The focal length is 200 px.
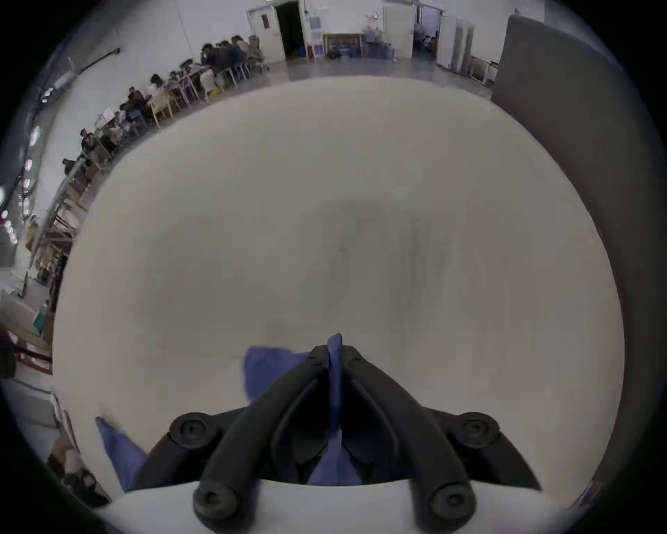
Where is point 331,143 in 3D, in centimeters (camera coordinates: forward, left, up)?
(39.0, 0.3, 27.8)

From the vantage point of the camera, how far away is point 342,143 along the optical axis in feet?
1.273

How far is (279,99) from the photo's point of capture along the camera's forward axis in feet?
1.419

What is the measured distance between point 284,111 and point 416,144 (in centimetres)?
35.6

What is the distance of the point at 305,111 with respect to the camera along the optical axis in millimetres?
410

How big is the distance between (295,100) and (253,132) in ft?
0.518

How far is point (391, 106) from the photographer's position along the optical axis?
389 mm

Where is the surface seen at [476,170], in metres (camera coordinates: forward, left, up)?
(0.339, -0.328, 0.221)

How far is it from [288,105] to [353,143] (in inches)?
9.45

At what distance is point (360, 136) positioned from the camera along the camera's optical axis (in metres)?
0.387

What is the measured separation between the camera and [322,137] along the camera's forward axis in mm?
394

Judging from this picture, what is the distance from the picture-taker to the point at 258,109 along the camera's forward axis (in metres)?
0.431

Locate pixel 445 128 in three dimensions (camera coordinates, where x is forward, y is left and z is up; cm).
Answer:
(36.3, -28.2, 34.9)

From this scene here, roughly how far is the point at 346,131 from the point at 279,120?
0.604 feet

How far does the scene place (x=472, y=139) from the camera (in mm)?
349

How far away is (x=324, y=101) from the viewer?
0.410 meters

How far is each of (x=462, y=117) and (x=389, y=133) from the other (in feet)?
0.803

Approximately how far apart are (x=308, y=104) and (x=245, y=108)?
21.4 cm
